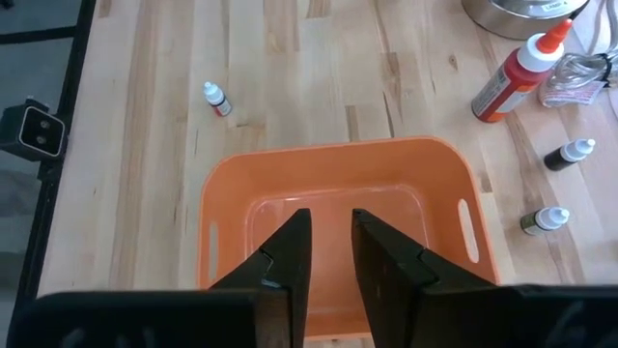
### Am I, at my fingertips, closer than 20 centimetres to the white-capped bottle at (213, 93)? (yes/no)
No

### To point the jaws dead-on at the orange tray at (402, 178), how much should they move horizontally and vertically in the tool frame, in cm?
right: 7.8, down: 5.3

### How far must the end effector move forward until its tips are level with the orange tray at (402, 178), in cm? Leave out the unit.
17.8

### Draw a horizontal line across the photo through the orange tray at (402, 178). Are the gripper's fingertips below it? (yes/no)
Yes

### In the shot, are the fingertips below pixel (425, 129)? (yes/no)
Yes

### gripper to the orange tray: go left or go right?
right

